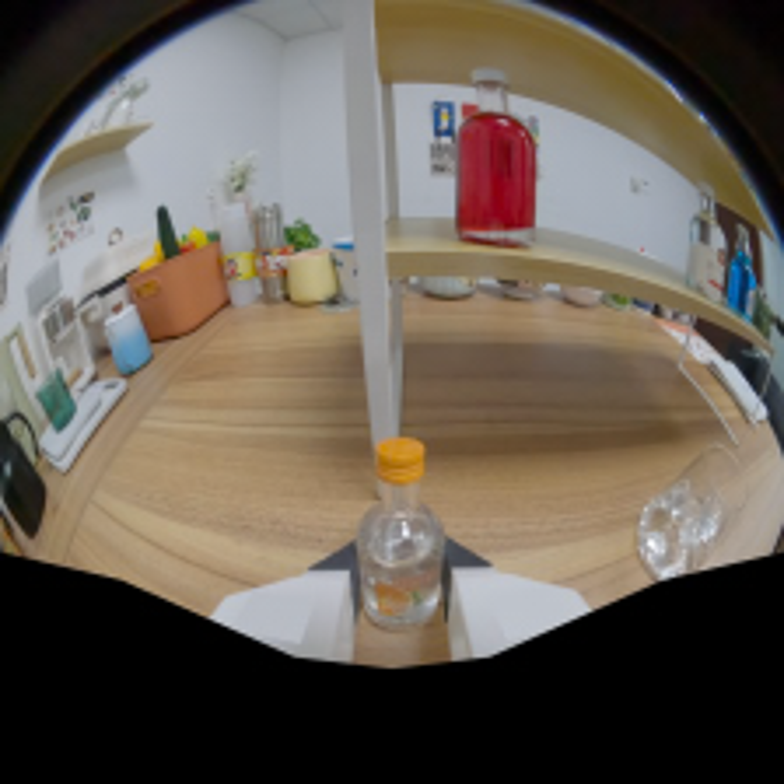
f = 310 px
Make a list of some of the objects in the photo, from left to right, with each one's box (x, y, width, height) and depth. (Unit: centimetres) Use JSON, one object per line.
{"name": "terracotta orange basket", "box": [126, 242, 102, 98], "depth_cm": 42.5}
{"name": "dark green cucumber", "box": [158, 206, 20, 53], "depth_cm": 34.6}
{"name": "white flower", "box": [228, 150, 31, 42], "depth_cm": 86.5}
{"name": "green plant", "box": [284, 217, 38, 35], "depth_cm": 111.3}
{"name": "yellow ceramic pot", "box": [287, 248, 53, 56], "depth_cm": 49.1}
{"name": "wooden shelf", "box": [385, 217, 389, 133], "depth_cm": 11.3}
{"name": "red liquid bottle", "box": [455, 70, 81, 175], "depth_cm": 10.0}

